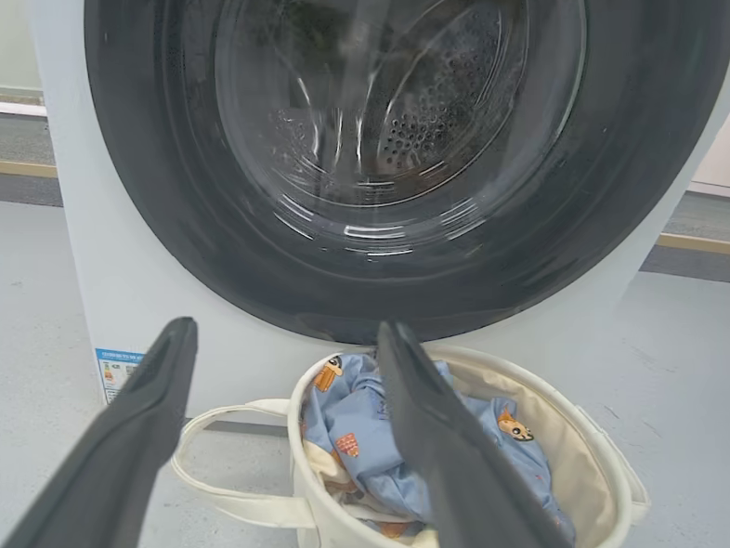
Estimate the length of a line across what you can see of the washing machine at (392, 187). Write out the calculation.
True span ~ 60.8 cm
Opposite edges: (60, 187), (684, 187)
Span in pixels = 684 - 60 = 624 px
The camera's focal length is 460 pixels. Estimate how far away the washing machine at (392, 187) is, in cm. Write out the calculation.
Depth = focal length * true span / span in pixels = 460 * 60.8 / 624 = 44.8 cm
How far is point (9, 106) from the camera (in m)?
1.326
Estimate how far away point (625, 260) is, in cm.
47.8
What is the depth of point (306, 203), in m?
0.484
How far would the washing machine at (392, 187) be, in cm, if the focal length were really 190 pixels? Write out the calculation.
Depth = focal length * true span / span in pixels = 190 * 60.8 / 624 = 18.5 cm
